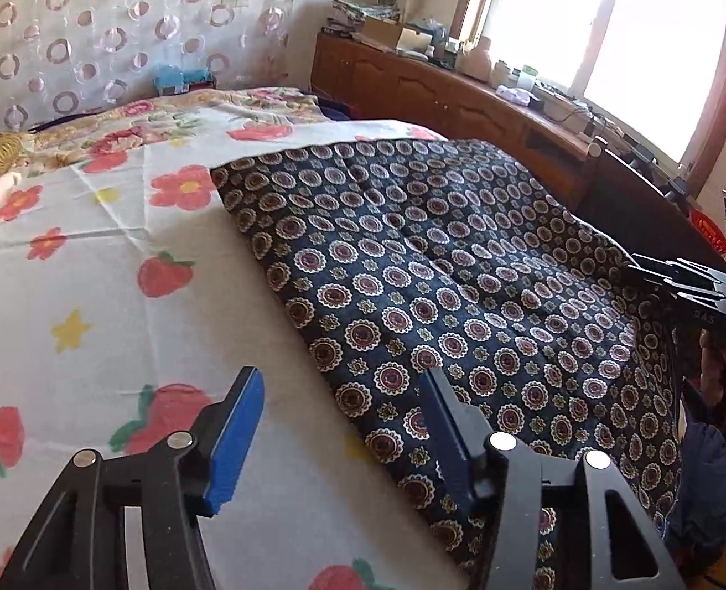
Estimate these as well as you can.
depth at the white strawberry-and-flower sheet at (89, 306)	14.4 centimeters
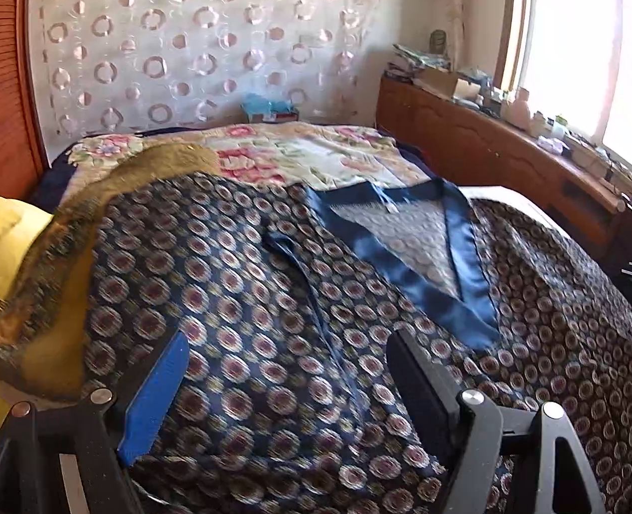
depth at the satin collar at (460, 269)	28.9 centimeters
